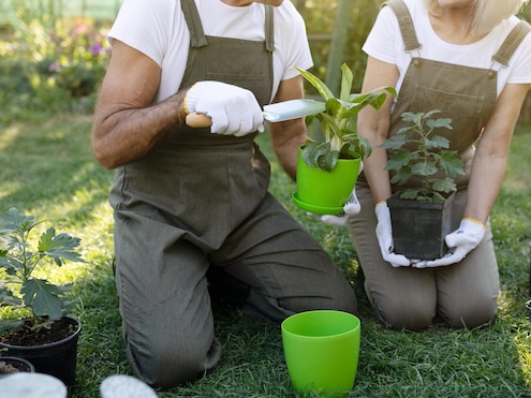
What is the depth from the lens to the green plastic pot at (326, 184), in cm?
196.3
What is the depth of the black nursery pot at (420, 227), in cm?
211.5
